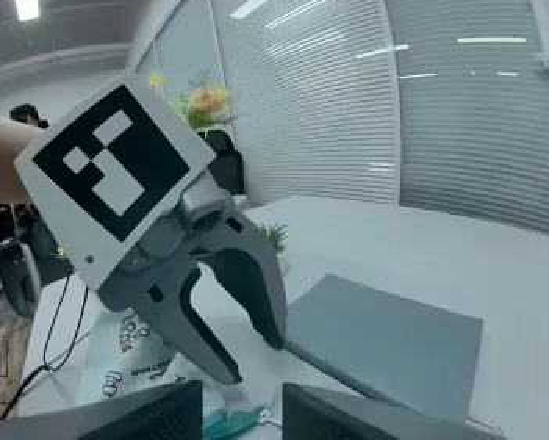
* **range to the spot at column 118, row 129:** 9 cm
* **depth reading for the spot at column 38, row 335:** 24 cm
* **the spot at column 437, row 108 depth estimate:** 76 cm
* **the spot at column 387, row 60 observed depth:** 82 cm
